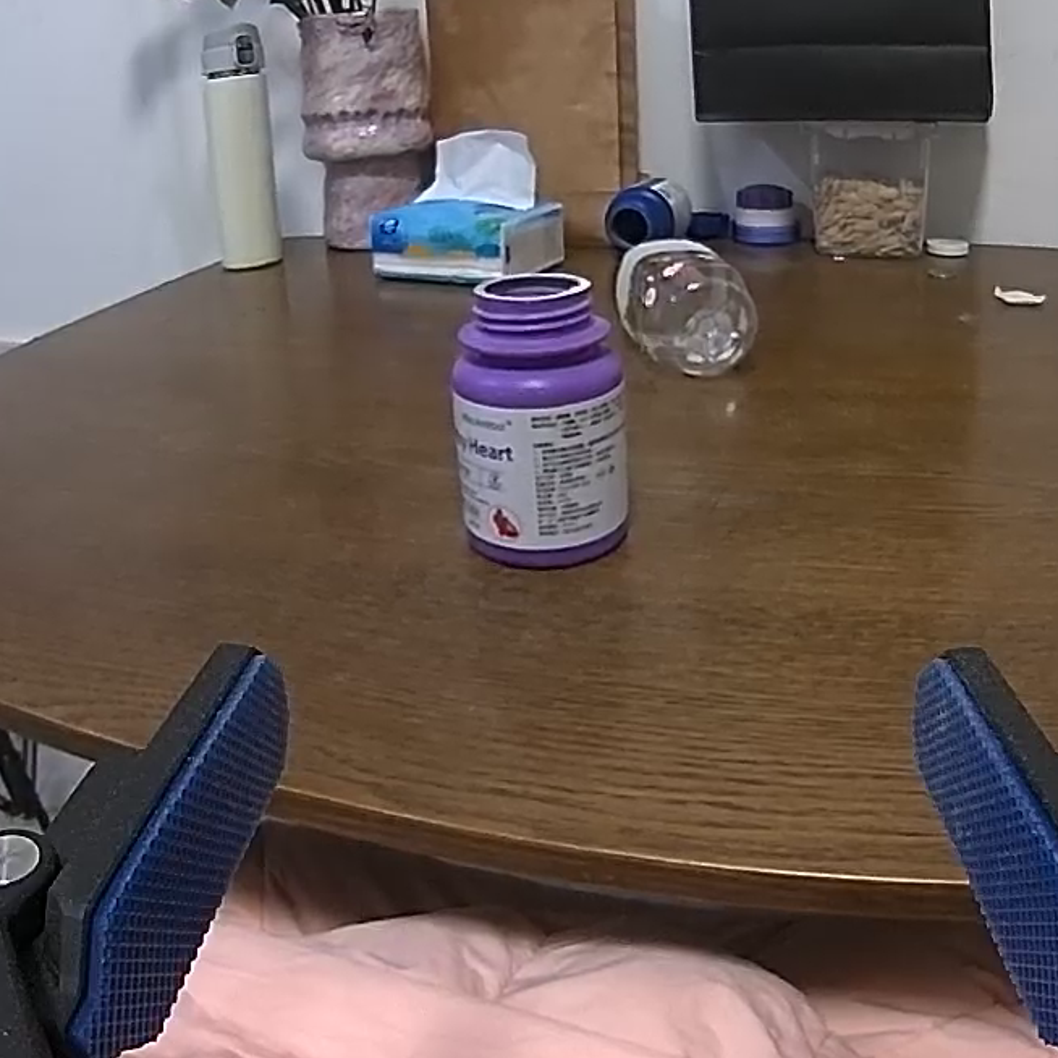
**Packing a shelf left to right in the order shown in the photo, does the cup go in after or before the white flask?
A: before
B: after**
B

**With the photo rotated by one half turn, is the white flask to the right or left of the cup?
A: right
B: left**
A

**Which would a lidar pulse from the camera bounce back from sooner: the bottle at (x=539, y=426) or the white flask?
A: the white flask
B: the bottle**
B

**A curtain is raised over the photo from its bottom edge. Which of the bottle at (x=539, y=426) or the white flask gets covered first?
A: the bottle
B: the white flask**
A

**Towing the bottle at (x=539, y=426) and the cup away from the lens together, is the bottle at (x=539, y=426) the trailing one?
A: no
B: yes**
B

